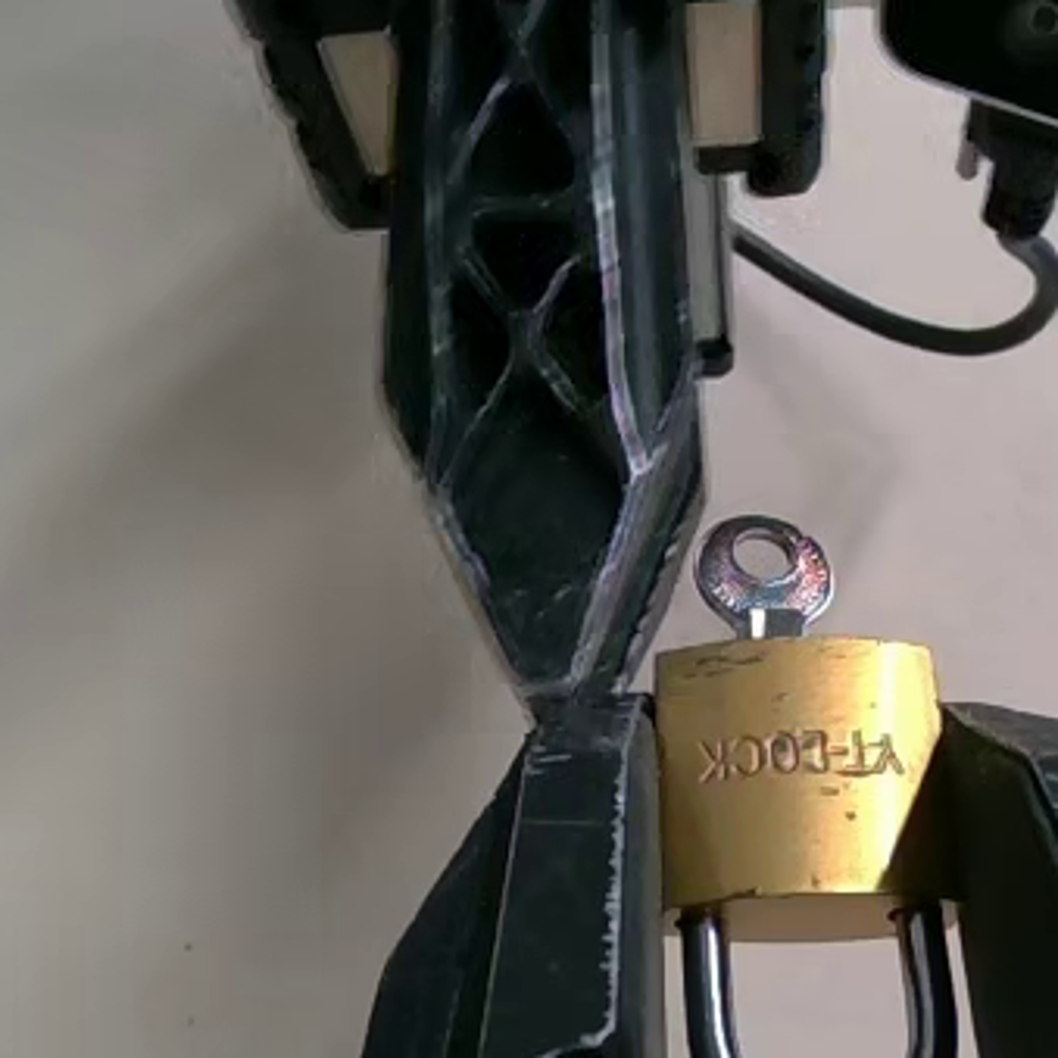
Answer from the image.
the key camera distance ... 5 in
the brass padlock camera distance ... 4 in
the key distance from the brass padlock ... 1 in
